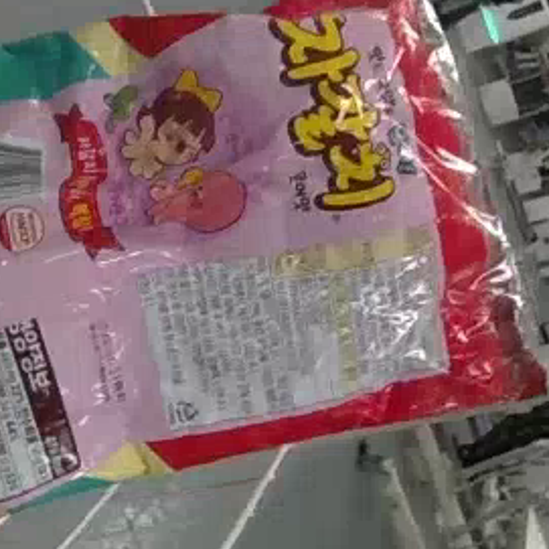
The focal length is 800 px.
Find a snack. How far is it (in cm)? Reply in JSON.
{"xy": [169, 242], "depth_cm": 26.5}
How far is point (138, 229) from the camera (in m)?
0.262
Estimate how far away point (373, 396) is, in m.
0.286
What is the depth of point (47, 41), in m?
0.289
